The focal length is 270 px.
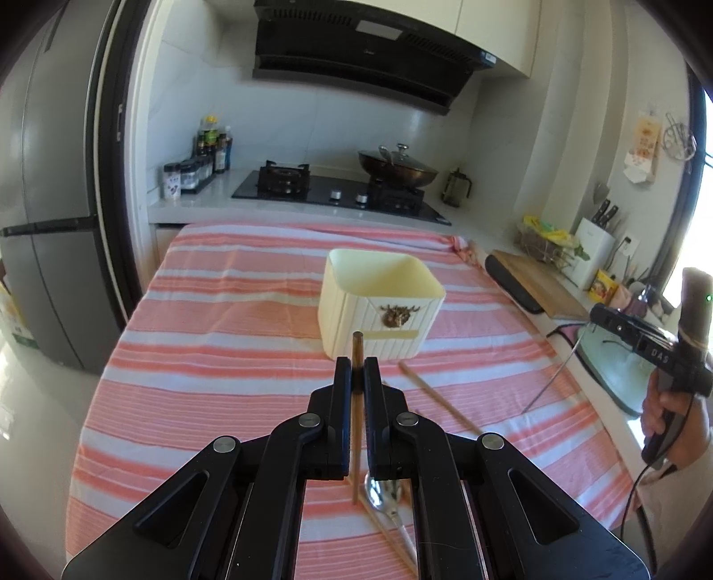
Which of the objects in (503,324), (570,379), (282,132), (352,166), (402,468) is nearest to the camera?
(402,468)

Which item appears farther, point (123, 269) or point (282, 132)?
point (282, 132)

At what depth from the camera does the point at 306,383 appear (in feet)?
1.178

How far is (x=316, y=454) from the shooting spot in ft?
0.215

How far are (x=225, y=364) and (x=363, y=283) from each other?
257mm

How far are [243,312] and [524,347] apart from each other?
0.569 meters

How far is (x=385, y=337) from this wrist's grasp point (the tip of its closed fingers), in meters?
0.262

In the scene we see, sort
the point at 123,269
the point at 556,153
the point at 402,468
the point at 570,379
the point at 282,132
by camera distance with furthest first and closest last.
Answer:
the point at 282,132 → the point at 556,153 → the point at 123,269 → the point at 570,379 → the point at 402,468

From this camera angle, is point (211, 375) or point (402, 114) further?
point (402, 114)

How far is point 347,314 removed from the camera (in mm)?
351

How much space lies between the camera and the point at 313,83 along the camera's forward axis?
0.937m

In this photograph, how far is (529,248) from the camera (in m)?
0.886

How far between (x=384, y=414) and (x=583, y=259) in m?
1.106

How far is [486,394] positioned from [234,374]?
39.2 cm

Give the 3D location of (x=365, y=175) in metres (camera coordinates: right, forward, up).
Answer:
(0.052, 1.237, 0.575)

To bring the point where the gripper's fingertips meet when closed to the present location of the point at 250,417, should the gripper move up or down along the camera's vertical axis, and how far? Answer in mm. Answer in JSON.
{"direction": "down", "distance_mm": 114}

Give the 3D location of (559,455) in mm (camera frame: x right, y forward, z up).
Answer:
(335, 299, -262)

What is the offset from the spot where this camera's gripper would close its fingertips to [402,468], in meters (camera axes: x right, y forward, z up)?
(0.013, -0.069, -0.011)

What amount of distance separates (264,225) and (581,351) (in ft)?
2.698

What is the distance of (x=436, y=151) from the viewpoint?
1.214 meters

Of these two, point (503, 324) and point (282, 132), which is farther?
point (282, 132)

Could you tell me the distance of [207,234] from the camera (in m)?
0.631

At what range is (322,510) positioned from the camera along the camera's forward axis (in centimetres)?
22.2

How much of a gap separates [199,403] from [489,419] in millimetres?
412

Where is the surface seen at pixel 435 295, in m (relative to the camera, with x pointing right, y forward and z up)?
(0.122, 0.400, 0.001)

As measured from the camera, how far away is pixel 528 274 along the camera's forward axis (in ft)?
2.235

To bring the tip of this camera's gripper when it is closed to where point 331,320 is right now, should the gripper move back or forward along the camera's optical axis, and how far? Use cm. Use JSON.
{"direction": "forward", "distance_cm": 25.2}
